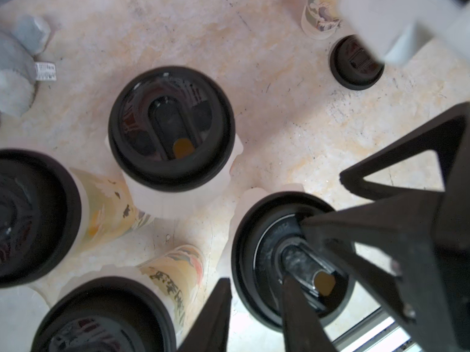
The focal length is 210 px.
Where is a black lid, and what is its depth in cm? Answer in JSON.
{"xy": [171, 119], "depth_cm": 14.1}
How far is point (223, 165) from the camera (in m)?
0.152
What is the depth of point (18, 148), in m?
0.148
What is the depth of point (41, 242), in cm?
13.3
